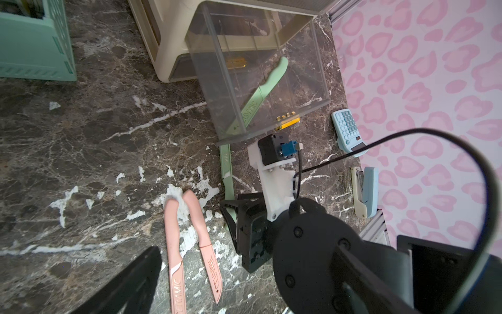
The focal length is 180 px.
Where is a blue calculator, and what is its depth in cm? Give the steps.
Location: (351, 142)
Endpoints: (336, 111), (354, 150)
Size in the image = sqrt((354 - 336)**2 + (150 - 111)**2) = 43 px
Actual size ~ 12.7 cm
Distance from the camera = focal length * actual size / size in the image = 180 * 12.7 / 43 = 53.2 cm
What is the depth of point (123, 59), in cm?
24.6
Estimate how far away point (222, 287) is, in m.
0.287
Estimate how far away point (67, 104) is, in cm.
20.8
